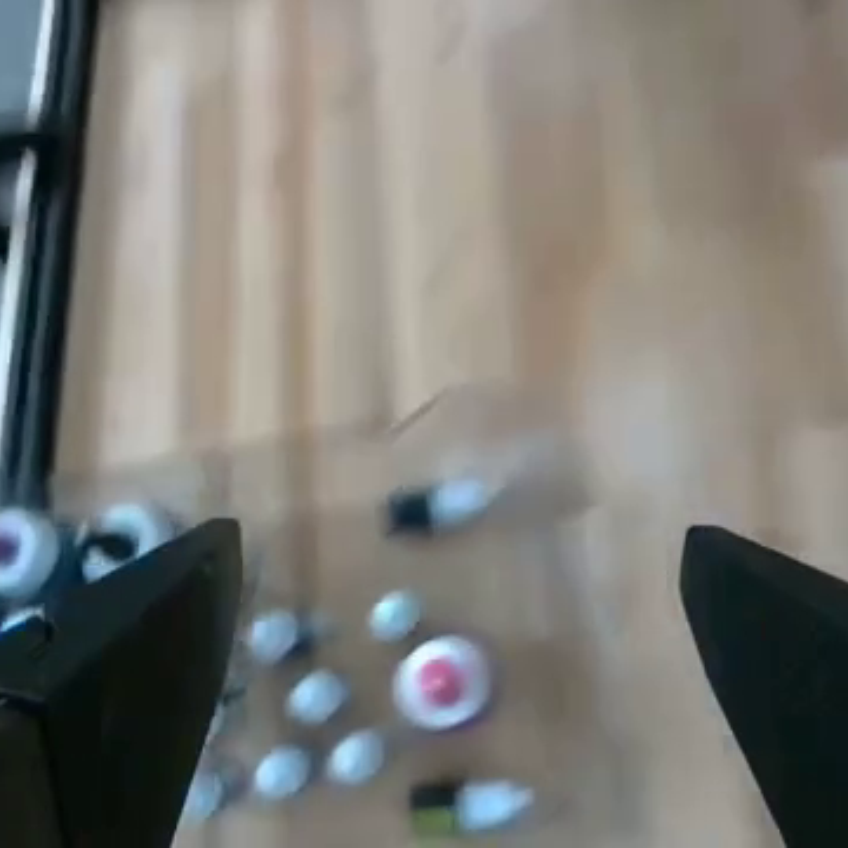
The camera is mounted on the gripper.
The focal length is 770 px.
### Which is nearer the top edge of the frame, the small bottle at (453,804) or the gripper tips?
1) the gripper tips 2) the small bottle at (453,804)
1

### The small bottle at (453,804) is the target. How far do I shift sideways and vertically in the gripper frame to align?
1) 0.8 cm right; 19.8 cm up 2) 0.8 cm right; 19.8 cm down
2

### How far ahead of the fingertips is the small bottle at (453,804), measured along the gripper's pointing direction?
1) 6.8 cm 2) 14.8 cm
2

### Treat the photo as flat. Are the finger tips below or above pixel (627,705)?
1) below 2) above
2

